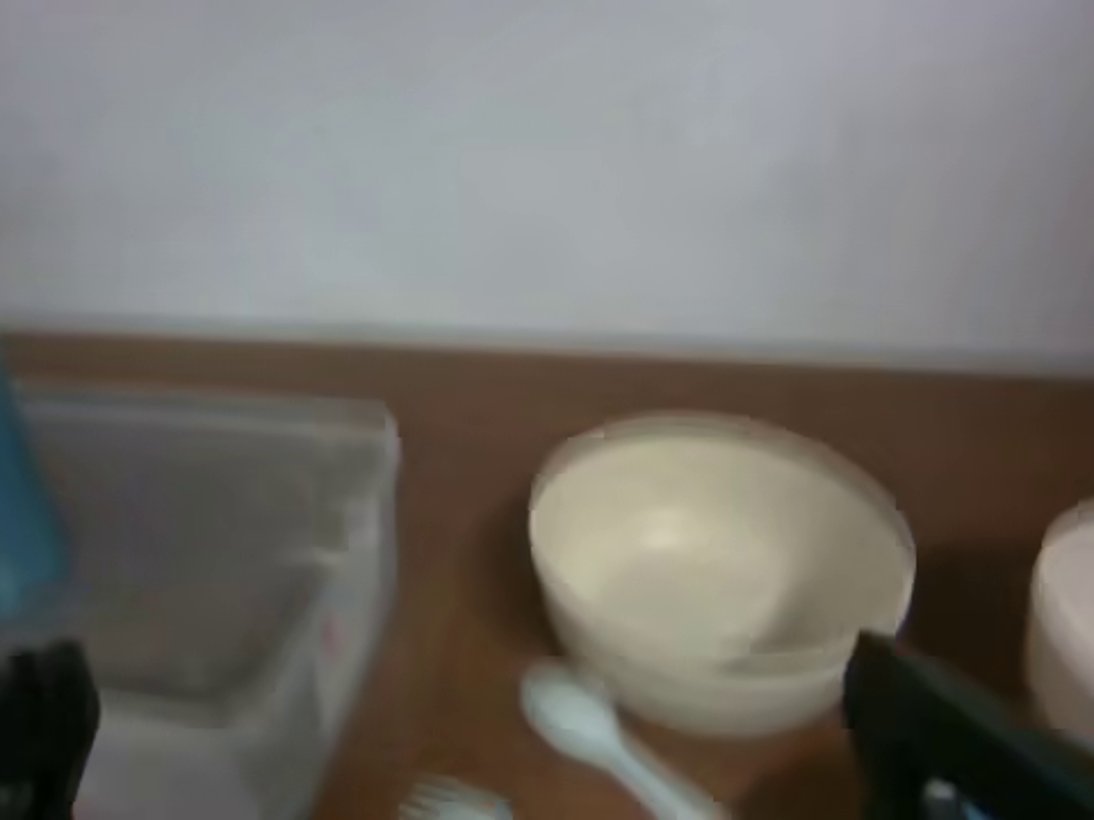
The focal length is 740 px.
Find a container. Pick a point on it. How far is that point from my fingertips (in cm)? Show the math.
Where the fingertips would meet: pixel (449, 678), depth: about 9.5 cm
Container: pixel (719, 538), depth: about 41.6 cm
Forward = object depth - fingertip depth = 41.6 - 9.5 = 32.1 cm
Right of the fingertips: about 15.1 cm
Down from the fingertips: about 3.9 cm
Distance = sqrt(forward^2 + right^2 + down^2) = sqrt(32.1^2 + 15.1^2 + 3.9^2) = 35.7 cm
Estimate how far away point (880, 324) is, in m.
0.61
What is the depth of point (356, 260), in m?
0.67
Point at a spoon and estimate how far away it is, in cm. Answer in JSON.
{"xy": [566, 709], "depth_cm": 33.1}
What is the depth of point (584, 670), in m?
0.34
